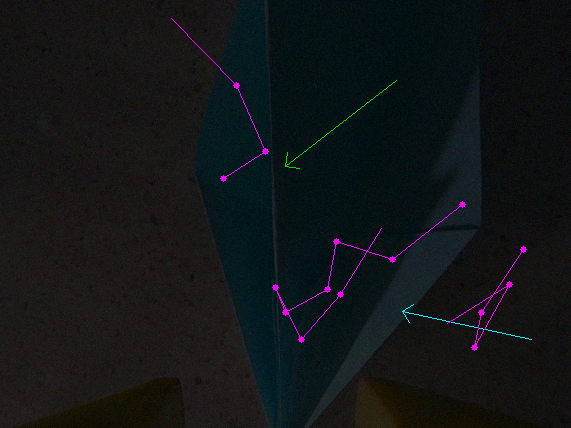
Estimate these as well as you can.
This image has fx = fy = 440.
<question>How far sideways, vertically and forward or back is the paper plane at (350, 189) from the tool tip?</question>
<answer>3 cm to the right, 2 cm up and 6 cm forward in the gripper frame.</answer>
